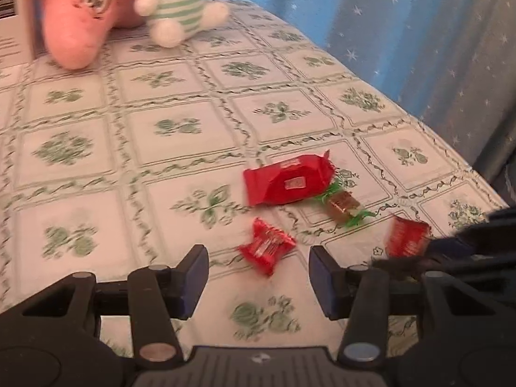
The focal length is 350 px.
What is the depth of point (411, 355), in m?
0.06
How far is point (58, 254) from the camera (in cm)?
18.8
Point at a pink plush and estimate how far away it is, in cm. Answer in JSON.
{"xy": [86, 0], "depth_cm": 34.0}
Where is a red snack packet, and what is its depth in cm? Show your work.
Location: (301, 177)
Endpoints: (247, 191), (334, 168)
Size in pixels = √((334 - 247)² + (191 - 168)²) = 90 px
Real size ≈ 6.5 cm
Depth = focal length · real size / size in pixels = 350 · 6.5 / 90 = 25.3 cm
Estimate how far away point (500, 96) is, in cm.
85.6
